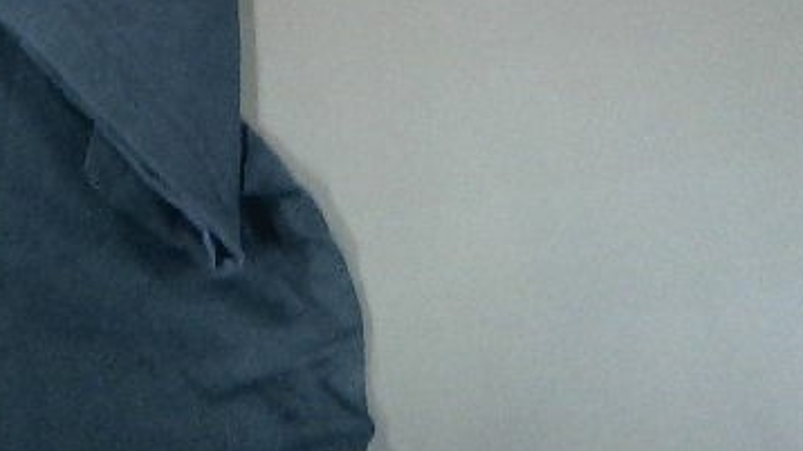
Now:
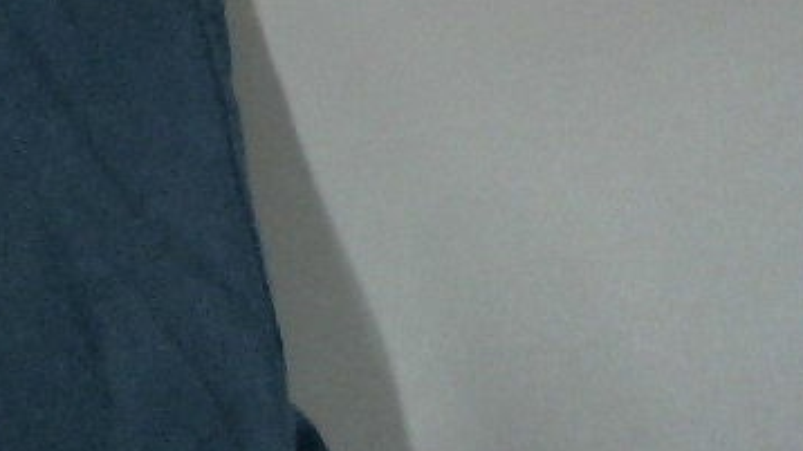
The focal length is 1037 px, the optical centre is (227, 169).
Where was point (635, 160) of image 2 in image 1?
out of view
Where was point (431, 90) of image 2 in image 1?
out of view
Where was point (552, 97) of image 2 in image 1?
out of view
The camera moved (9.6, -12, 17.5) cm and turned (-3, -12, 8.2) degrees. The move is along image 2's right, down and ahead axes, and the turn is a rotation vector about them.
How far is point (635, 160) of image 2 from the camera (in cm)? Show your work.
In image 1: out of view, so can't triangulate
Depth ≈ 19.4 cm
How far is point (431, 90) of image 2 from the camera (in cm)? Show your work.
In image 1: out of view, so can't triangulate
Depth ≈ 20.5 cm
